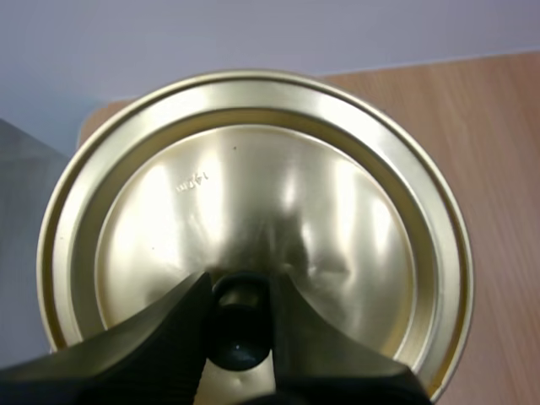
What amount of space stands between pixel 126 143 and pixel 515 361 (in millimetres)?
351

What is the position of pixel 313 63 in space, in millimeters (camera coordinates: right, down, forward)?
(44, -151, 369)

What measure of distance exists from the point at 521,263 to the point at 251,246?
11.67 inches

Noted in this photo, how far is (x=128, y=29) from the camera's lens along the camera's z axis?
0.315 m

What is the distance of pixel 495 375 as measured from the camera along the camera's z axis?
0.931 feet

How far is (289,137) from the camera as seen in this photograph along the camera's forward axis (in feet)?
0.479

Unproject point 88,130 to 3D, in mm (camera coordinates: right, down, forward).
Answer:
(-246, -90, 434)

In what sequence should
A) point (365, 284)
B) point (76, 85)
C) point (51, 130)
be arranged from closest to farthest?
point (365, 284) → point (76, 85) → point (51, 130)

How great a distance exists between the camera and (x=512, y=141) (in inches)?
13.78

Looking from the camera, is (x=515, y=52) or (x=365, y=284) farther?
(x=515, y=52)

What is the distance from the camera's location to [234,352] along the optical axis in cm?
10.9

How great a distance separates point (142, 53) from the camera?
344 mm

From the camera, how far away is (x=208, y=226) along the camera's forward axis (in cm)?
14.7

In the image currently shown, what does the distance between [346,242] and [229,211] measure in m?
0.053

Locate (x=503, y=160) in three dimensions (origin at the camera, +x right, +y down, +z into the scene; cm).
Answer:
(24.2, -3.9, 34.4)

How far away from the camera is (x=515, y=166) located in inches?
13.41

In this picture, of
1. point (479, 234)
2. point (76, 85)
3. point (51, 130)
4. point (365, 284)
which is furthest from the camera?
point (51, 130)

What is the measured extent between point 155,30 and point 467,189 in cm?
35.2

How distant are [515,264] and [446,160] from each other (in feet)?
0.395

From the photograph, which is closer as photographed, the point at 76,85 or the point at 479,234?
the point at 479,234

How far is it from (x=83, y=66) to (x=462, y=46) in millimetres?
415

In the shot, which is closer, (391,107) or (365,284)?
(365,284)

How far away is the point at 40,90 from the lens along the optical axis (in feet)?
1.297
